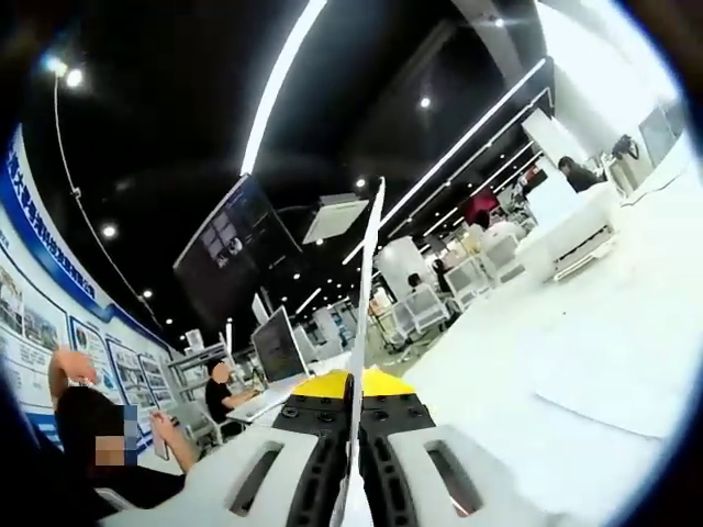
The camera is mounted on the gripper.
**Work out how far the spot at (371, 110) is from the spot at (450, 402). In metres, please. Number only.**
2.82

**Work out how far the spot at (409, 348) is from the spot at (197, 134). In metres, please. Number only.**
4.11

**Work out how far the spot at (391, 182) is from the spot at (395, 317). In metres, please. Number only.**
2.26

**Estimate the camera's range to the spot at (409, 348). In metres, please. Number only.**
3.66

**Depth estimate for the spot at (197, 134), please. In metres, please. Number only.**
1.48

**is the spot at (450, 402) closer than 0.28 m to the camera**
nope

